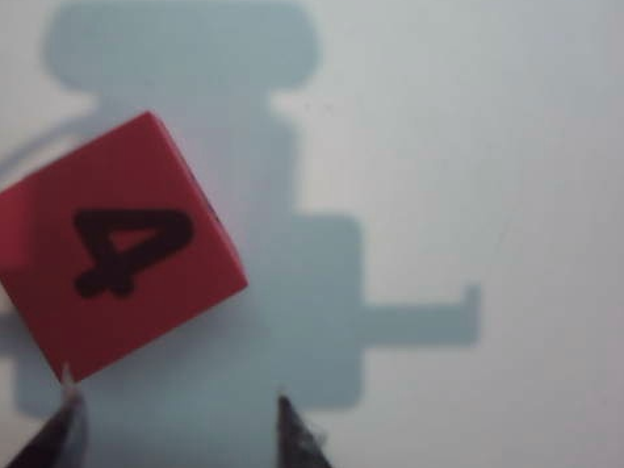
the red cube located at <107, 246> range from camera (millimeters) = 144
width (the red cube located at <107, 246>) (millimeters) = 52
